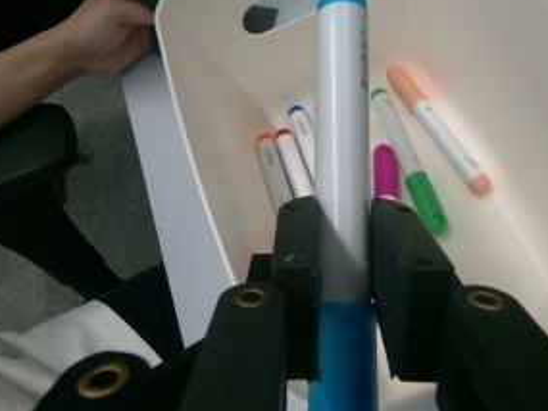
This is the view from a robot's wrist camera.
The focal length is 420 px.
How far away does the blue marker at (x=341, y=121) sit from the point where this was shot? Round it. Roughly 10 cm.
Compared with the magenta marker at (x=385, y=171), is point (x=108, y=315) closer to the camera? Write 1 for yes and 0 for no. 0
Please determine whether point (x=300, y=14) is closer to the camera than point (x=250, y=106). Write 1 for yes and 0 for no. 0
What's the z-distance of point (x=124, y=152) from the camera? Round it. Roughly 135 cm.
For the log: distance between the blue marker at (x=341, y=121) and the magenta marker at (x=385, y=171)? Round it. Roughly 21 cm.
